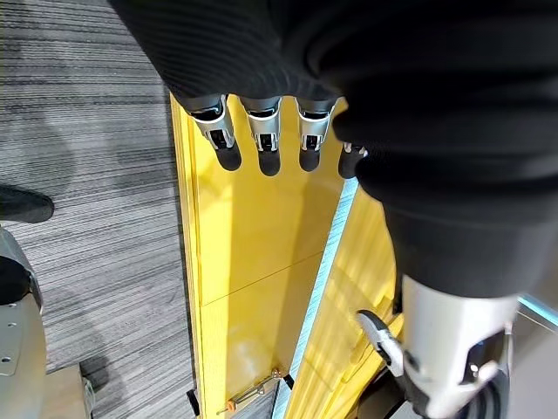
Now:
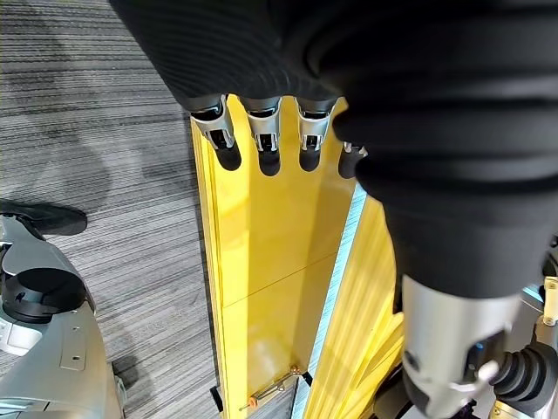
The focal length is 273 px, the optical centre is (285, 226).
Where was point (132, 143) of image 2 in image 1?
[107, 125]
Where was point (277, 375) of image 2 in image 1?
[258, 378]
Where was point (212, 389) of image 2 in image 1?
[189, 393]
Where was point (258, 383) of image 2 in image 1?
[237, 386]
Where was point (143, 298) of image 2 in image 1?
[115, 294]
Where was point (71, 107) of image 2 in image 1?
[39, 81]
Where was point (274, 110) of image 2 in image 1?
on the gripper
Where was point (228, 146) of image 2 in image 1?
on the gripper
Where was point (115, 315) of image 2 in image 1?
[84, 312]
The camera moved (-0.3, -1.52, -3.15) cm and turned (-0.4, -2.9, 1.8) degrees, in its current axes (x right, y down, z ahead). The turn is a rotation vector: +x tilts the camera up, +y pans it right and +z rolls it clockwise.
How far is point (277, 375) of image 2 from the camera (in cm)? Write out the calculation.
Match in image 1: (258, 378)
Lens distortion: small
Without the rotation = (258, 378) rotated by (0.4, 2.9, -1.8) degrees = (277, 376)
Shift in y = 376 - 375 = 1 px, too small to triangulate
Depth: about 118.2 cm
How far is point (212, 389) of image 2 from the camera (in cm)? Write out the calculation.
Match in image 1: (189, 393)
Lens distortion: small
Without the rotation = (189, 393) rotated by (0.4, 2.9, -1.8) degrees = (210, 390)
Shift in x = 210 - 212 = -2 px, too small to triangulate
Depth: about 129.8 cm
